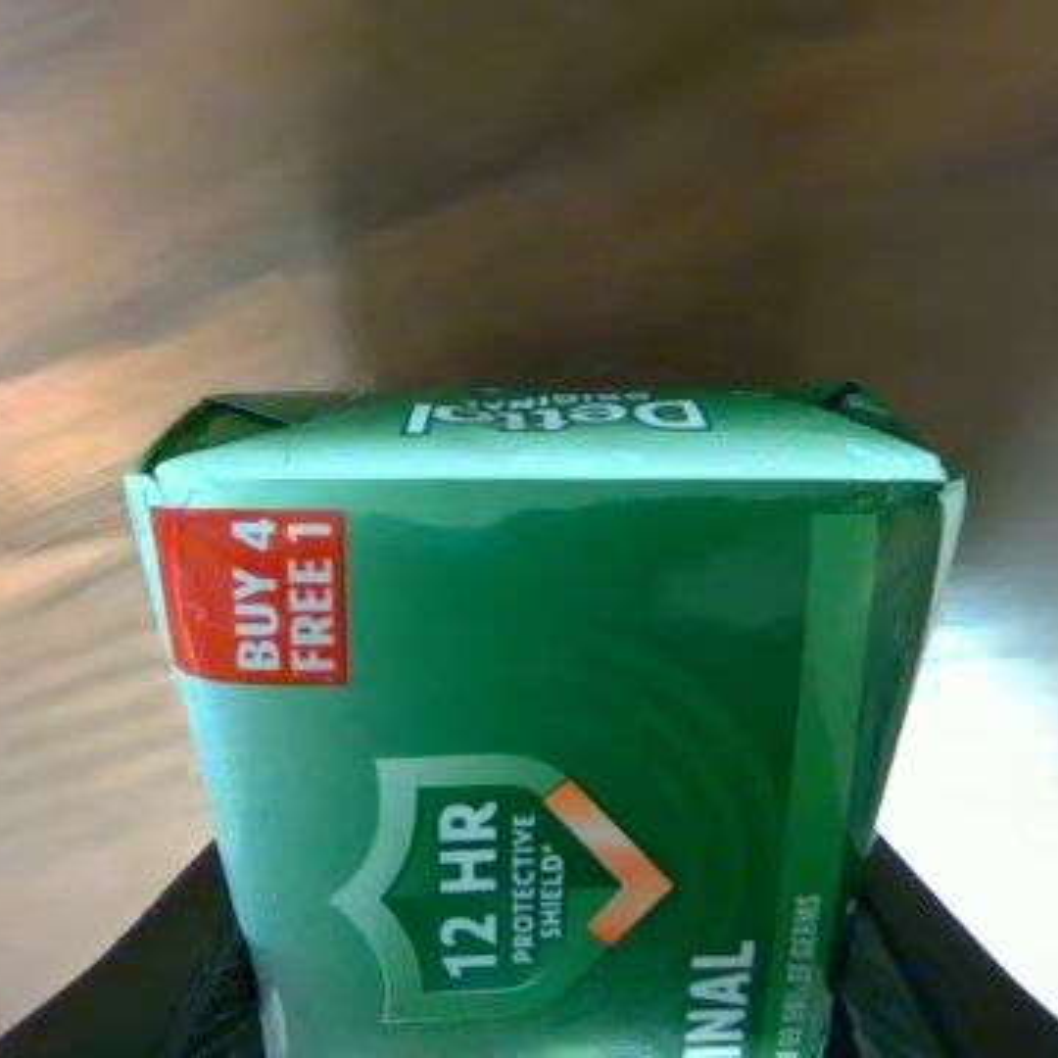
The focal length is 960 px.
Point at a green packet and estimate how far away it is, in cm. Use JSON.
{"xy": [548, 612], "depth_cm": 6.2}
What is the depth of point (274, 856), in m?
0.07
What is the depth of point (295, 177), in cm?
8.8
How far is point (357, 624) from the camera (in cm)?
6.1
